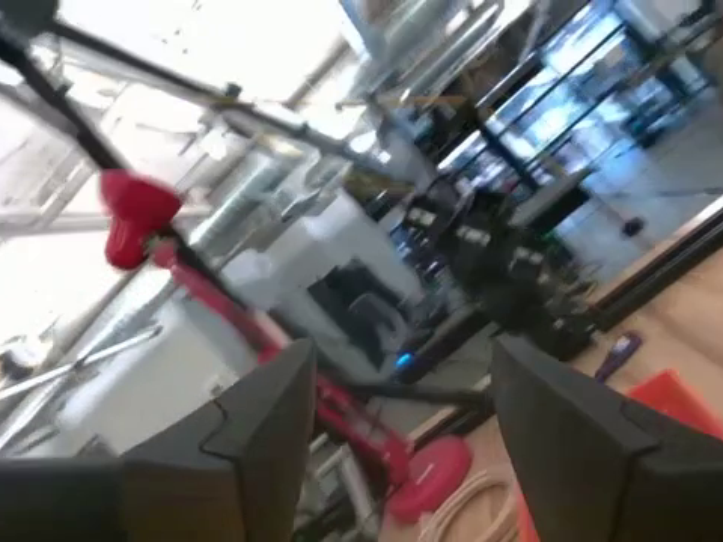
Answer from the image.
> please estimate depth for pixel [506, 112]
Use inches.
Looks like 186.7 in.
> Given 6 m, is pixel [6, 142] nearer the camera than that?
yep
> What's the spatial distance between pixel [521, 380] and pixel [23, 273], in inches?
About 176.3 in apart.
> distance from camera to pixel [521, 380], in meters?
It's 0.091 m away.
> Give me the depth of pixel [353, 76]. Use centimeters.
435.4 cm from the camera.
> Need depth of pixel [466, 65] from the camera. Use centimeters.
It's about 464.1 cm away.
